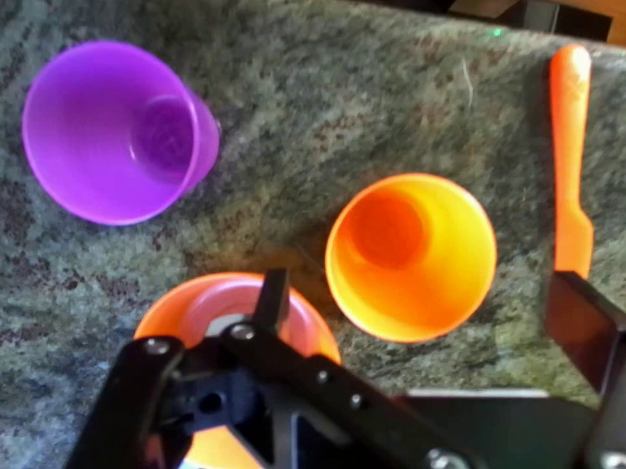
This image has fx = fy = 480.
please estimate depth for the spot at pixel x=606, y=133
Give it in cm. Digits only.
28.3
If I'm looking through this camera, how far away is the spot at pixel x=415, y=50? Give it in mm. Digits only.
279
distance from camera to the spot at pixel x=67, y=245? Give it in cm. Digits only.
30.7
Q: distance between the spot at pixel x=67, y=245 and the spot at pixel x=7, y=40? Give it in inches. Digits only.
4.9
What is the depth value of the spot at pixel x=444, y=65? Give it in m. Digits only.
0.280
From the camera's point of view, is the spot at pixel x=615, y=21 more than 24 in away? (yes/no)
yes
